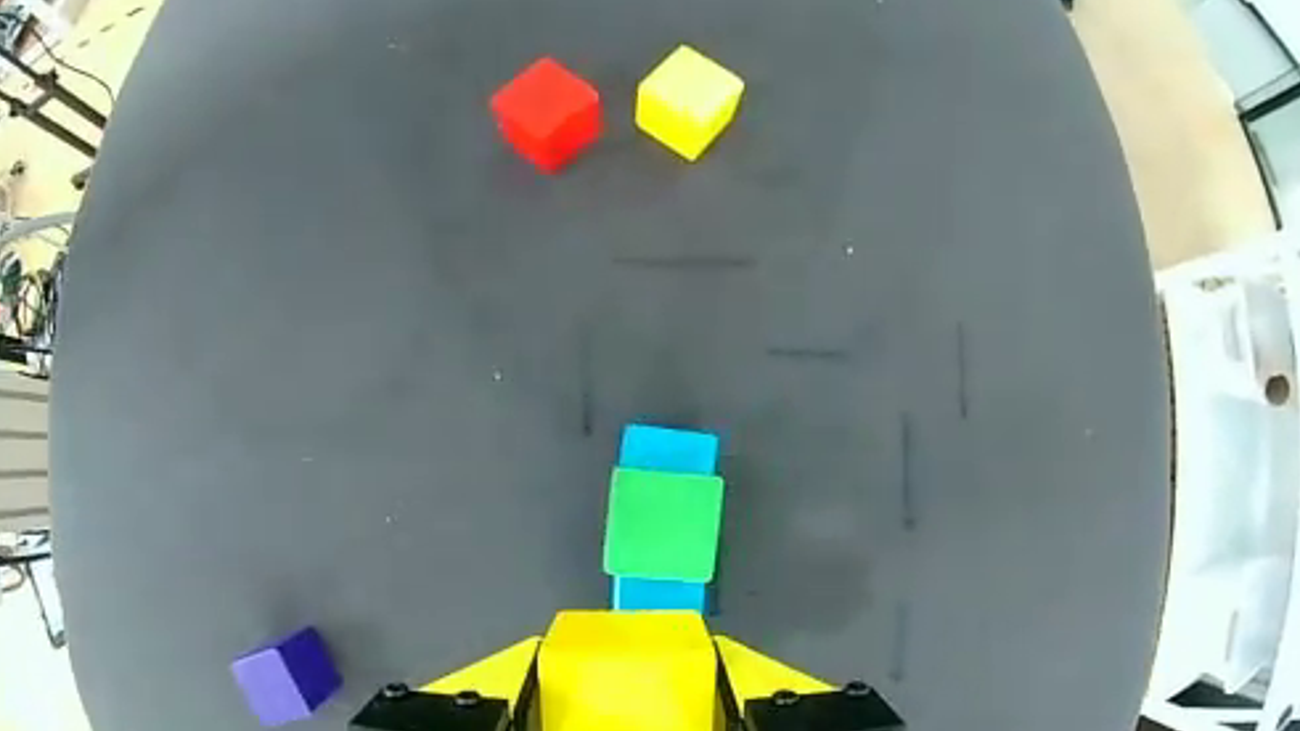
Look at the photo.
Operator: If this photo were mirrored horizontally, which would appear on the right, the red cube @ (x=544, y=109) or the purple cube @ (x=287, y=679)?
Robot: the purple cube
Operator: Going from the top of the image toward the bottom, which do you get to later: the green cube @ (x=663, y=515) or the purple cube @ (x=287, y=679)?
Robot: the purple cube
Operator: To slide the yellow cube @ (x=687, y=101) toward the purple cube @ (x=287, y=679), which way should I push it, left or right, from the camera's view?
Robot: left
